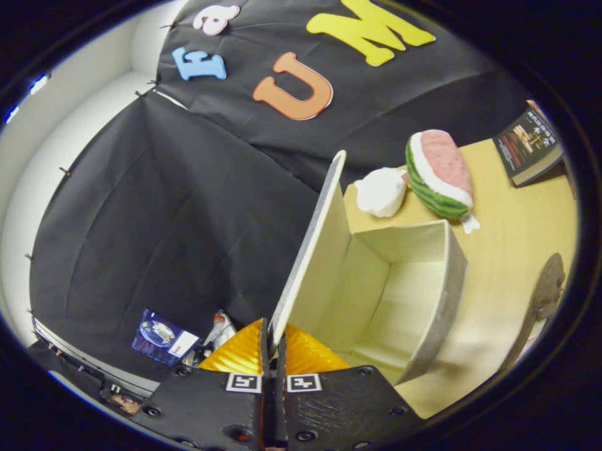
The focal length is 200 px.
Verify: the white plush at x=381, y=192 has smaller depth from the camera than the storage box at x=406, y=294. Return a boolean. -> False
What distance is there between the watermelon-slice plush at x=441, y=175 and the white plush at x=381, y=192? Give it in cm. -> 19.6cm
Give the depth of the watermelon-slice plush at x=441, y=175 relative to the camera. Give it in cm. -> 34.0cm
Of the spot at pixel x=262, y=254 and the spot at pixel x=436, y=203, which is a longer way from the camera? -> The spot at pixel x=262, y=254
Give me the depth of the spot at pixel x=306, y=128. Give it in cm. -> 77.0cm
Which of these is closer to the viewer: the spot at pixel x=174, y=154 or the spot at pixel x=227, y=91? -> The spot at pixel x=227, y=91
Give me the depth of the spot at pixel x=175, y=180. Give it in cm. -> 83.4cm
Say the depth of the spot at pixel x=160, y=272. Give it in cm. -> 81.8cm
